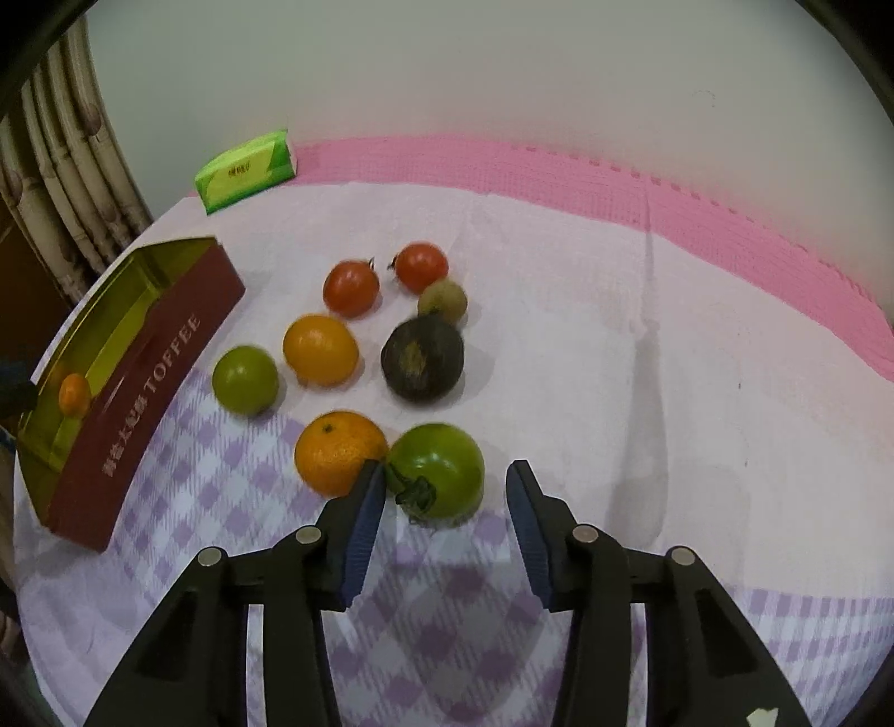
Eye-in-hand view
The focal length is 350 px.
> Quick one: is the dark fruit near [423, 352] under 0.022 meters wide? Format: JSON
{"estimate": false}
> What's the camera depth reading for the green fruit near [246, 377]? Give it in meters. Format: JSON
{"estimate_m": 0.144}
> If I drew a straight line from the dark fruit near [423, 352] to the cloth near [662, 395], how long would it be? Give it in meters. Format: JSON
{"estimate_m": 0.122}
